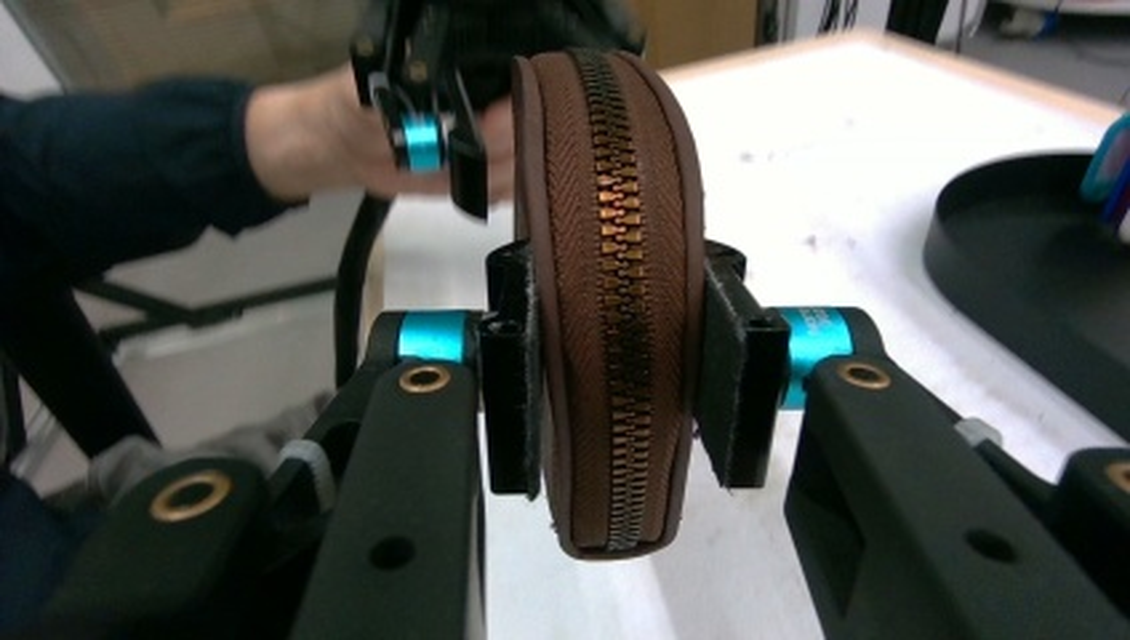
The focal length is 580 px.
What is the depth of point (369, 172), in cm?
31.0
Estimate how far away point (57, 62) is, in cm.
179.4
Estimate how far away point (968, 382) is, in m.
0.251
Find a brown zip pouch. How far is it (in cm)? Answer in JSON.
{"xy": [608, 180], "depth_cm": 9.1}
